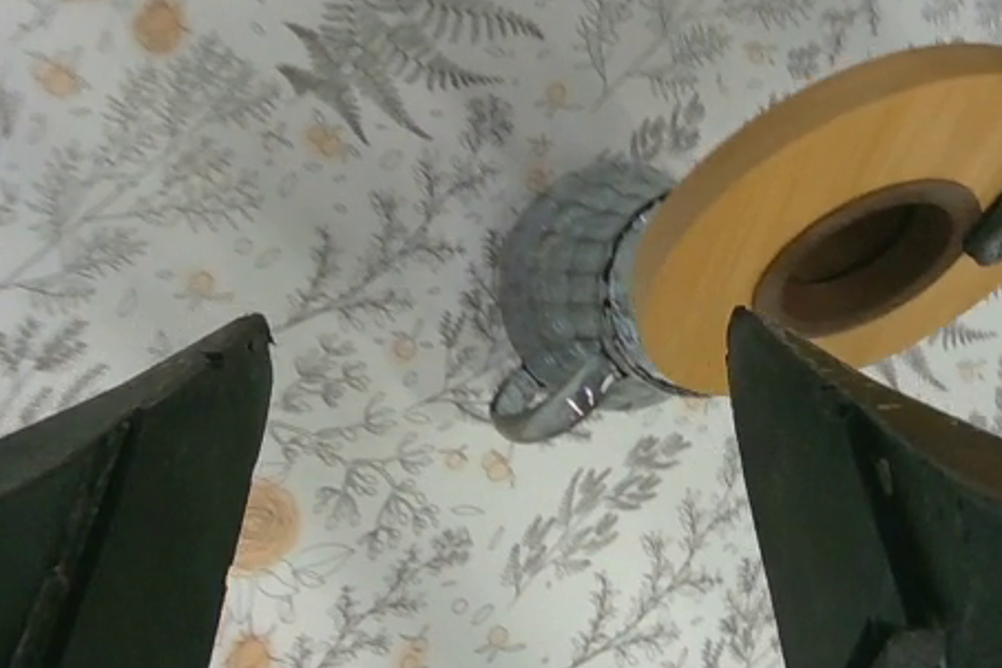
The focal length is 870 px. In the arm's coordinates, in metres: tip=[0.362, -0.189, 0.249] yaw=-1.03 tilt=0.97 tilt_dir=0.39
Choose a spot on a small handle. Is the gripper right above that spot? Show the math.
Small handle: pixel (527, 414)
Where the gripper would land: (380, 317)
Error right in the image ≈ 0.052 m
Error up in the image ≈ -0.036 m
Image right, in the arm's axes = (cos(yaw), sin(yaw)) = (cos(-1.03), sin(-1.03)) = (0.515, -0.857)
Image up, in the arm's axes = (-sin(yaw), cos(yaw)) = (0.857, 0.515)
Move = error right × image right + error up × image up = 0.052 × (0.515, -0.857) + (-0.036) × (0.857, 0.515) = (-0.004, -0.063) m
Goal = tip + move = (0.362, -0.189) + (-0.004, -0.063) = (0.358, -0.252) m
Length of the move = √((-0.004)² + (-0.063)²) = 0.063 m
Lined up (within 0.02 m)? 0.063 ≥ 0.02, so no
